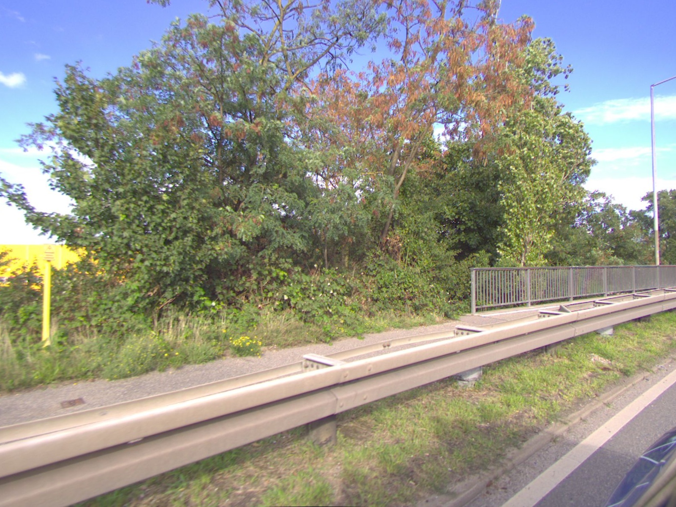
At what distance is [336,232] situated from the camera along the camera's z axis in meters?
8.08

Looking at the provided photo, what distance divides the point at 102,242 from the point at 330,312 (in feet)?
13.1

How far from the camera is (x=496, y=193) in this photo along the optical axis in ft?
55.7

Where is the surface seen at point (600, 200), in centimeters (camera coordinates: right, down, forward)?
(1107, -214, 1833)

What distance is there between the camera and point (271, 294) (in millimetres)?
7564

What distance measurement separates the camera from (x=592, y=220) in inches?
793

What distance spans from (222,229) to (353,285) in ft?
10.4

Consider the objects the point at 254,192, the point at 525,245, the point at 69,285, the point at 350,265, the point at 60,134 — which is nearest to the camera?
the point at 60,134

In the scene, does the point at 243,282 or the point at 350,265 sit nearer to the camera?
the point at 243,282

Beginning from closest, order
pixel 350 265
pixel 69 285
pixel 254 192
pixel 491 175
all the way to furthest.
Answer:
pixel 69 285 < pixel 254 192 < pixel 350 265 < pixel 491 175

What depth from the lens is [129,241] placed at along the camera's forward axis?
5.64m

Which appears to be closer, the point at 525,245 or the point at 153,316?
the point at 153,316

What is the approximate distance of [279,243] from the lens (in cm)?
757

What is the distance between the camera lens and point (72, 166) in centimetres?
638

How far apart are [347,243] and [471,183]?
369 inches

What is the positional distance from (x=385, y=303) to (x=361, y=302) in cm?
64

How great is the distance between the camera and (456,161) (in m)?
18.4

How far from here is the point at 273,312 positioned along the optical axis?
7718mm

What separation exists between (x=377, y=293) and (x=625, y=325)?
4391mm

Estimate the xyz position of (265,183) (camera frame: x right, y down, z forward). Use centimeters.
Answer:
(-147, -134, 834)

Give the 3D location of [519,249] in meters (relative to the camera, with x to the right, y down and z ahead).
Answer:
(5.22, -0.11, 12.40)

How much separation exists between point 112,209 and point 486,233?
13665 millimetres

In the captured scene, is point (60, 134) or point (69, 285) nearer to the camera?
point (60, 134)
